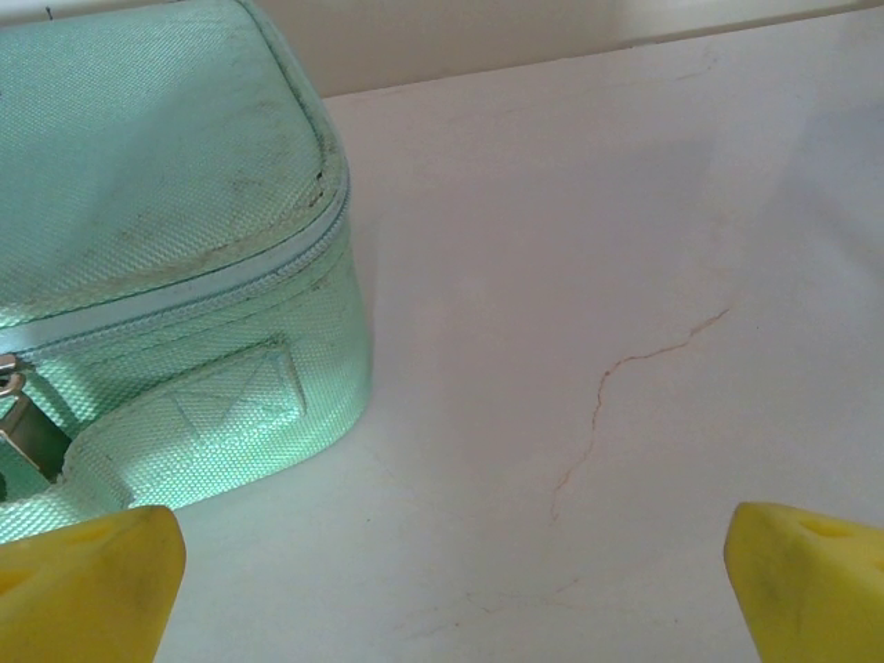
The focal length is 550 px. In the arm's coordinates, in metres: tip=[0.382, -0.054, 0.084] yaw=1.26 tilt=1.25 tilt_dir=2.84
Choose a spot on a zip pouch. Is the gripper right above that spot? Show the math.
Zip pouch: pixel (152, 263)
Spot straight below the gripper: (457, 657)
Gap right in the picture ≈ -0.066 m
Gap up in the picture ≈ 0.054 m
Picture right, in the arm's axes = (cos(yaw), sin(yaw)) = (cos(1.26), sin(1.26)) = (0.306, 0.952)
Picture up, in the arm's axes = (-sin(yaw), cos(yaw)) = (-0.952, 0.306)
Move = gap right × picture right + gap up × picture up = -0.066 × (0.306, 0.952) + 0.054 × (-0.952, 0.306) = (-0.072, -0.046) m
Goal = tip + move = (0.382, -0.054) + (-0.072, -0.046) = (0.310, -0.100) m
Distance to move = √((-0.072)² + (-0.046)²) = 0.085 m
Lined up (within 0.02 m)? 0.085 ≥ 0.02, so no
